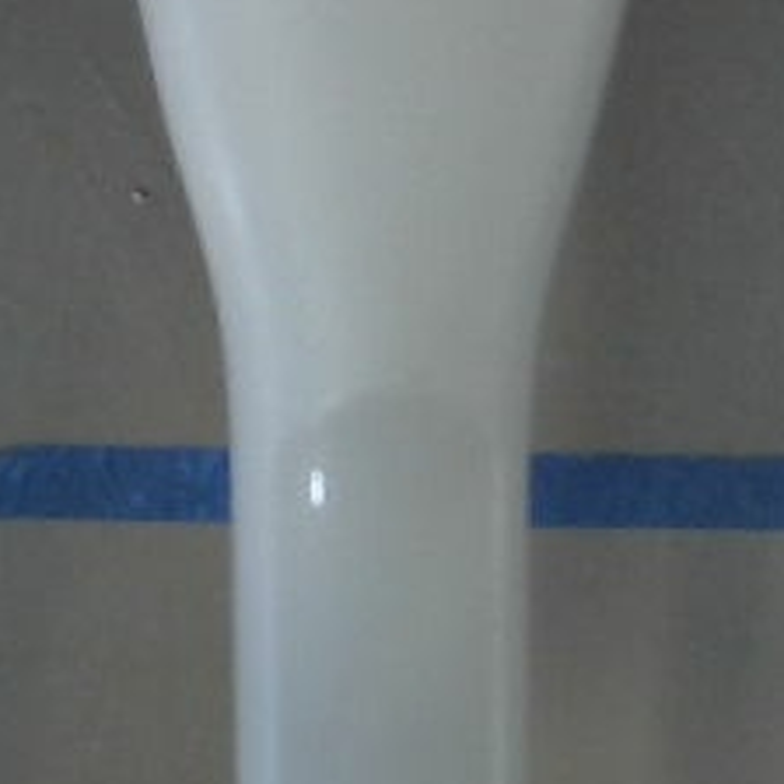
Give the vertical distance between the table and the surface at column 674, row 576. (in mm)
~0 millimeters
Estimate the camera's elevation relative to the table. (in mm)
~172 millimeters
